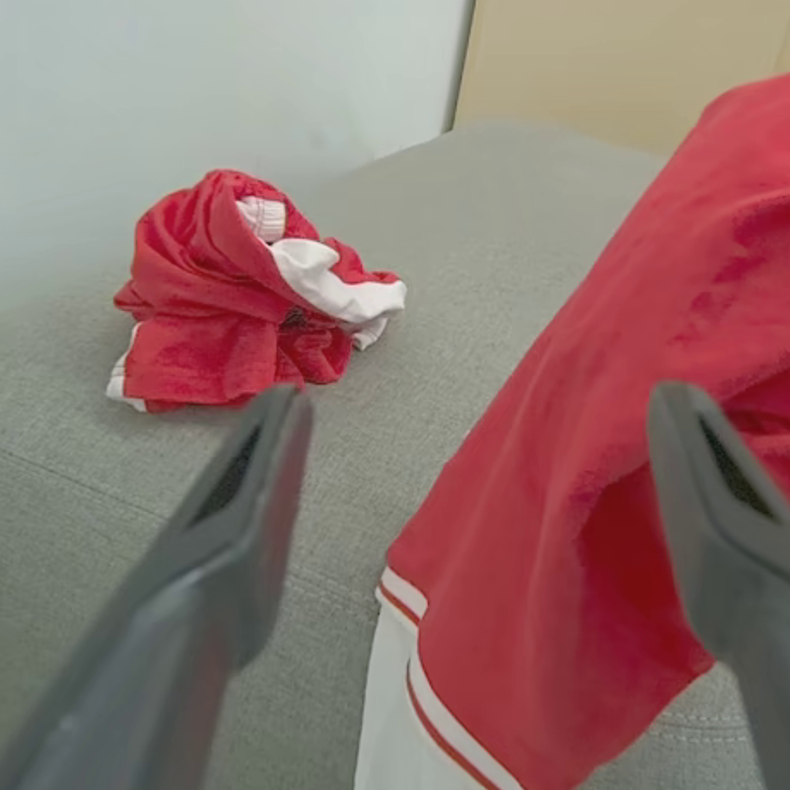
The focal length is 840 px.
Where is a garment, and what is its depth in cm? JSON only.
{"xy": [255, 299], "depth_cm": 42.8}
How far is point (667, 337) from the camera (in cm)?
17.7
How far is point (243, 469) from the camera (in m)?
0.093
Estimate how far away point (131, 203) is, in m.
0.943
